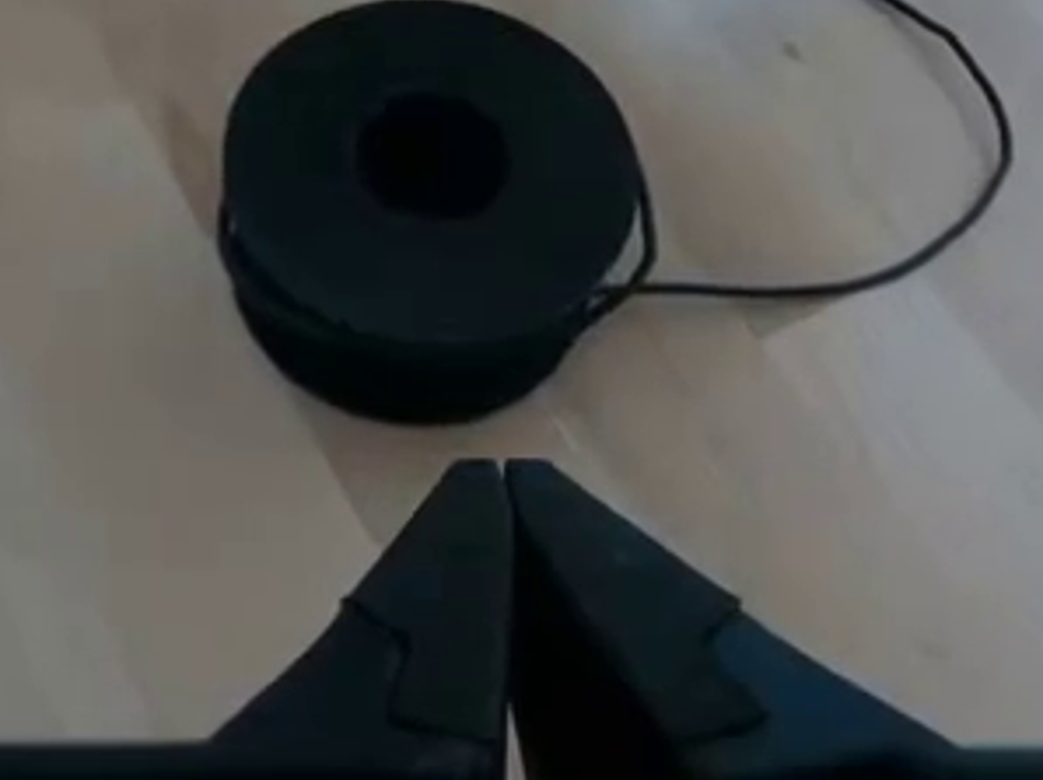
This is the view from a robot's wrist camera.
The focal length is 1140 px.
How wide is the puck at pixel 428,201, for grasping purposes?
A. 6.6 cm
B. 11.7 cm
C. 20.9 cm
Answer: A.
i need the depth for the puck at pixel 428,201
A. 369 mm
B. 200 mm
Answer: B.
